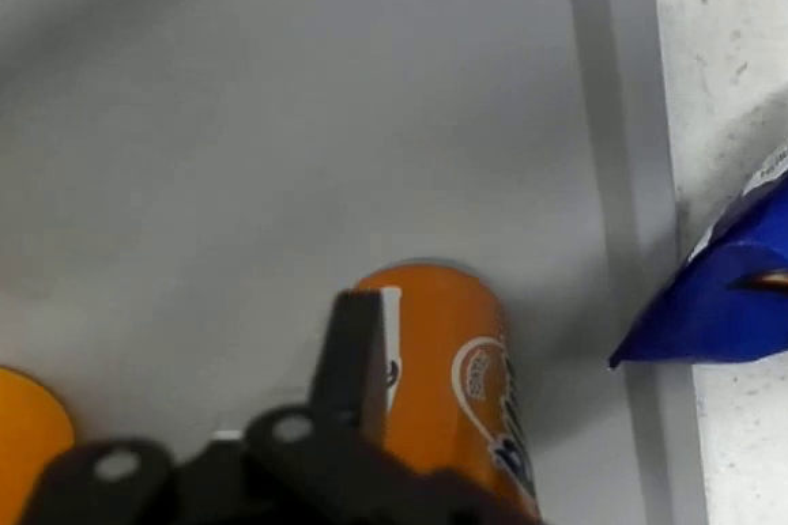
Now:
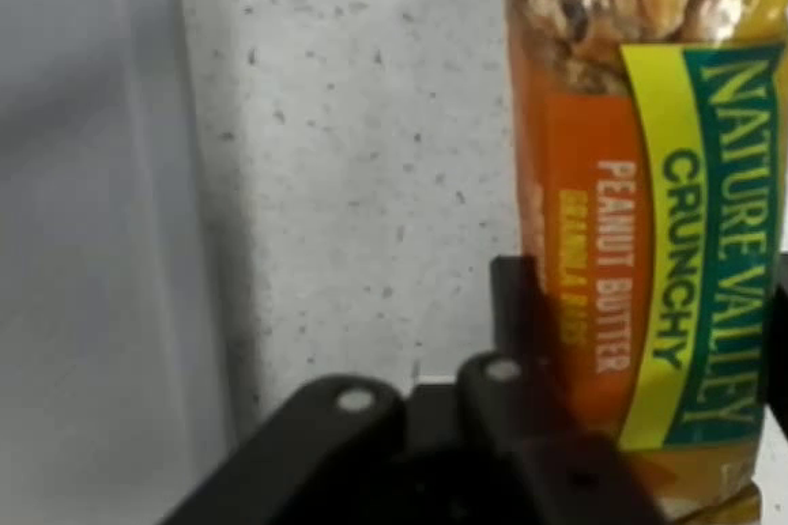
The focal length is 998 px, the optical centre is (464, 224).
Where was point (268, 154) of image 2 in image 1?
out of view
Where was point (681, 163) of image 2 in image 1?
out of view
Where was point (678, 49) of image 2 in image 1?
out of view
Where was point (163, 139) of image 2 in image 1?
out of view
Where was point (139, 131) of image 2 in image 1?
out of view
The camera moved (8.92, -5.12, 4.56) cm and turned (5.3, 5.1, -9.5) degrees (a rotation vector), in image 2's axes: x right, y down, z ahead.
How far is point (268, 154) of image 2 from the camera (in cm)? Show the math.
Match in image 1: out of view, so can't triangulate
Estimated depth ≈ 21.5 cm
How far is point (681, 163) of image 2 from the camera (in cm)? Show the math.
Match in image 1: out of view, so can't triangulate
Estimated depth ≈ 13.8 cm
